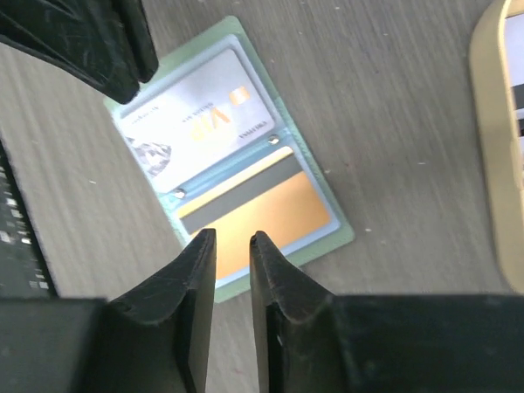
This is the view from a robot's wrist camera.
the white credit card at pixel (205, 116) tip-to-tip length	8.7 cm
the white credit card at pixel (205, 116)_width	5.6 cm
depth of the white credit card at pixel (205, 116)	23.1 cm
